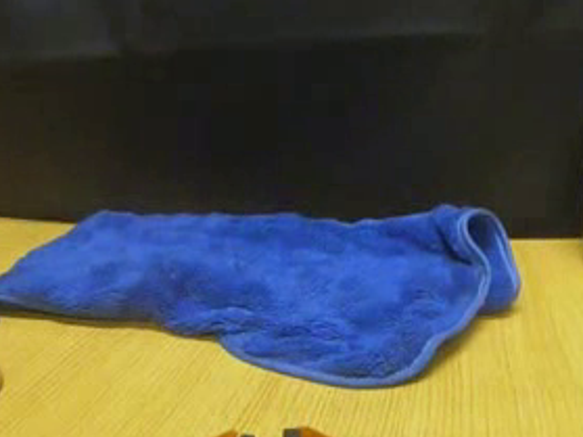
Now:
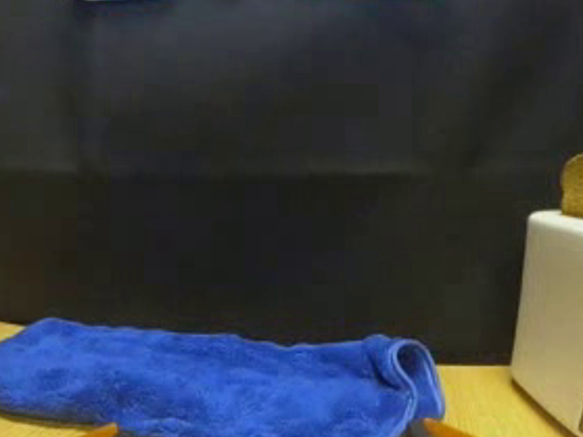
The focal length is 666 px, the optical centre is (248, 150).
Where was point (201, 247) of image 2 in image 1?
[255, 128]
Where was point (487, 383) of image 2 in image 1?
[562, 258]
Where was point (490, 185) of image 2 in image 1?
[552, 44]
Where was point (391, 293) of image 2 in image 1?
[456, 164]
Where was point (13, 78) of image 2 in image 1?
out of view
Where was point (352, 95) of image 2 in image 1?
out of view
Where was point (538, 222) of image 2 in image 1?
out of view
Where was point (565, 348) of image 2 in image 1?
out of view
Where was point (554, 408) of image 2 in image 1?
out of view
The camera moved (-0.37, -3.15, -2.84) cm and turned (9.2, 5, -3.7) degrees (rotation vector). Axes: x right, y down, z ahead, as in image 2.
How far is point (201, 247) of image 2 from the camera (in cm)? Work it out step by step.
Match in image 1: (255, 128)
Lens distortion: too large to triangulate
Estimated depth ≈ 61.7 cm
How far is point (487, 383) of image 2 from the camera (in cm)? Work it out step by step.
Match in image 1: (562, 258)
Lens distortion: too large to triangulate
Estimated depth ≈ 53.1 cm
